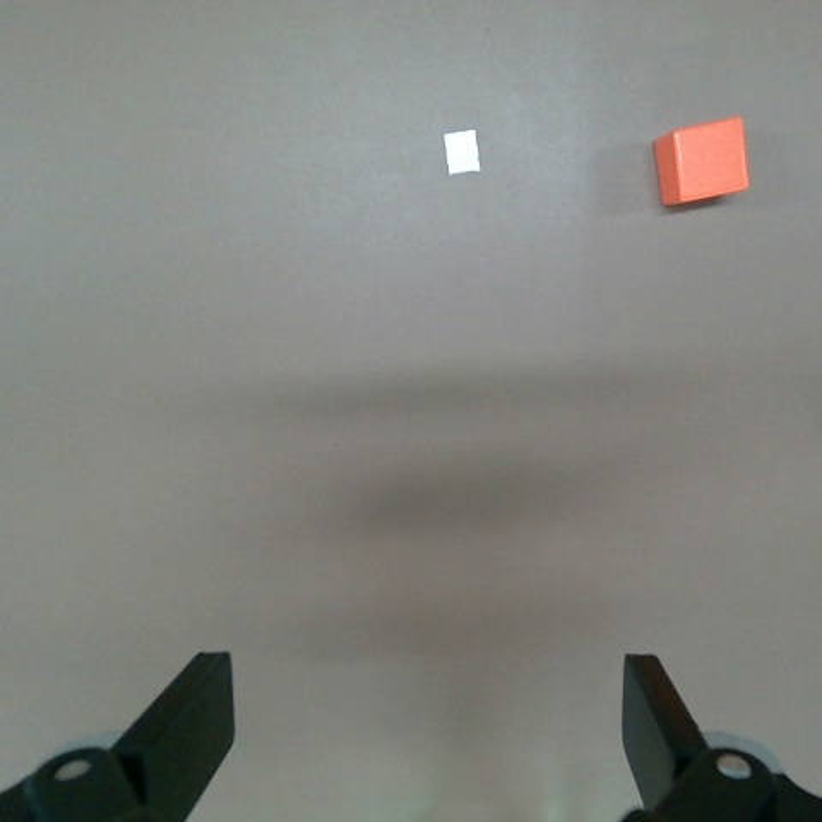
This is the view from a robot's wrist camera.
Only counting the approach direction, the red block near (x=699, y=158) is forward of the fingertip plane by 12.6 inches.
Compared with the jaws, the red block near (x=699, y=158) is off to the right.
